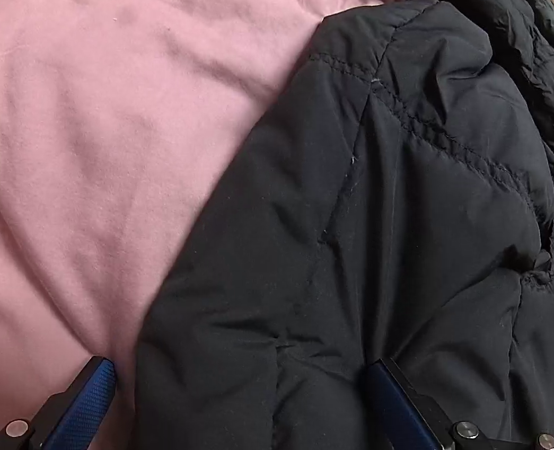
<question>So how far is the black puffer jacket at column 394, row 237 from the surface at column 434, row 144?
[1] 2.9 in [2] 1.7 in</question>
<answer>[2] 1.7 in</answer>
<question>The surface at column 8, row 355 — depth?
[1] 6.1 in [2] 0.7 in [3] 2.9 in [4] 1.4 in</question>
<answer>[3] 2.9 in</answer>
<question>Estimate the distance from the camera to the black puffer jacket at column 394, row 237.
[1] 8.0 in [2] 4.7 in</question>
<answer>[2] 4.7 in</answer>
